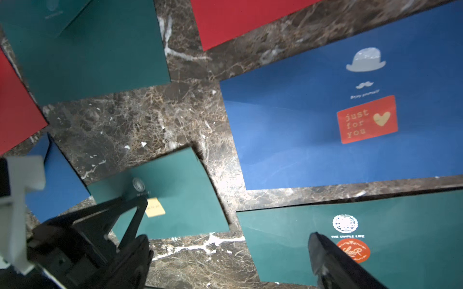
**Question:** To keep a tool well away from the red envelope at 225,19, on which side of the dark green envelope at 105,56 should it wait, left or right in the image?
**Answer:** left

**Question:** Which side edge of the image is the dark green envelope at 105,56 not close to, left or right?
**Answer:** right

